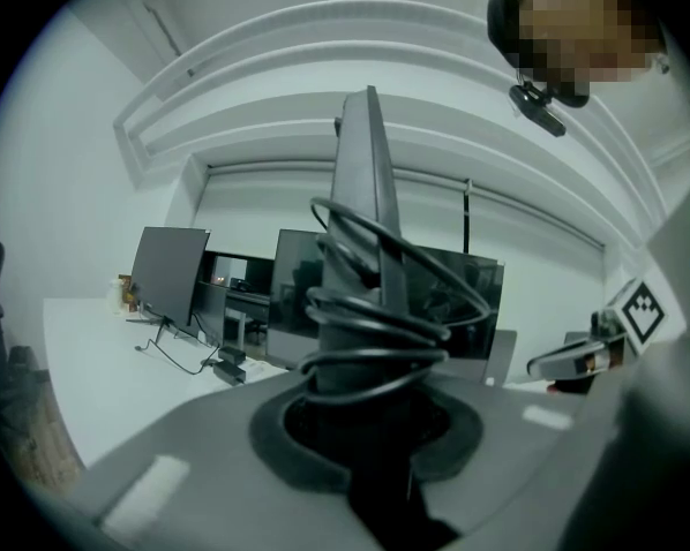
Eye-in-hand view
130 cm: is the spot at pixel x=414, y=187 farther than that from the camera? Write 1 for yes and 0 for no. 0
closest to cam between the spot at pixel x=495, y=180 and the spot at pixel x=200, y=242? the spot at pixel x=200, y=242
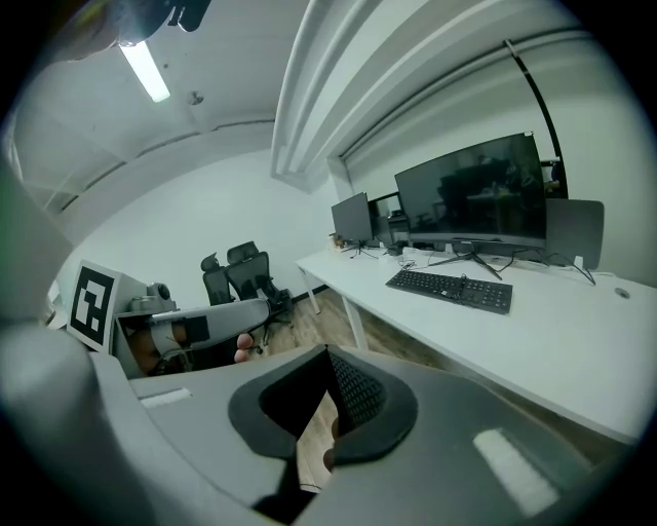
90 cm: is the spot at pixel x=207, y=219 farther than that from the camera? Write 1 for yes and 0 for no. 1
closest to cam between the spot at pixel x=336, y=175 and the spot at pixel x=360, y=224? the spot at pixel x=360, y=224
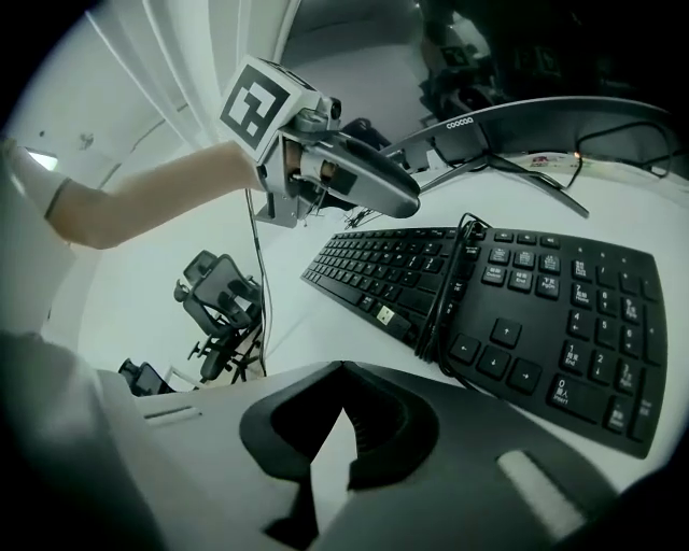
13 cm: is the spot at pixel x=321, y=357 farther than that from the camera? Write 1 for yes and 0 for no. 1
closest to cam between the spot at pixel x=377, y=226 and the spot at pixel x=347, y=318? the spot at pixel x=347, y=318
